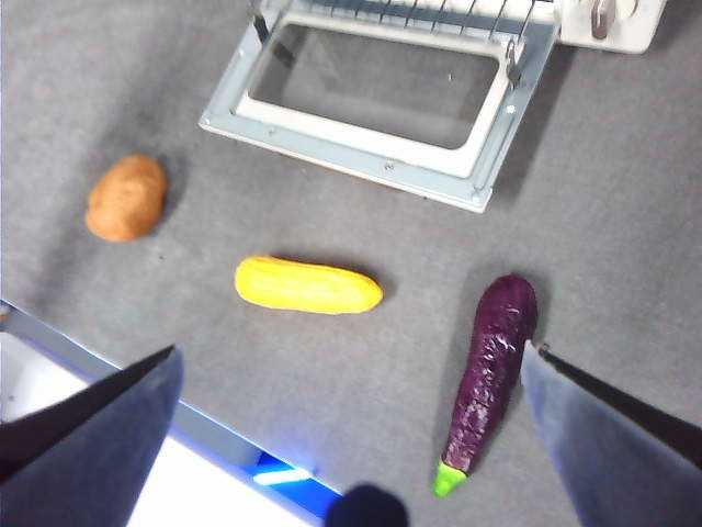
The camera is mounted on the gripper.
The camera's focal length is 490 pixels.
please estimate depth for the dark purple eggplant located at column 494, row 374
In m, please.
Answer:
~0.354 metres
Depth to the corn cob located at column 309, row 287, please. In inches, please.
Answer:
~16.2 inches
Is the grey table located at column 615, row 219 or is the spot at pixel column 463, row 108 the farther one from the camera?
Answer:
The spot at pixel column 463, row 108
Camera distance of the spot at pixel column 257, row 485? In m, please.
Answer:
~0.429 metres
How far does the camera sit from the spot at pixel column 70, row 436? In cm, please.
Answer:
~8.3 centimetres
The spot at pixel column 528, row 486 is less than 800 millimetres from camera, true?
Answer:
Yes
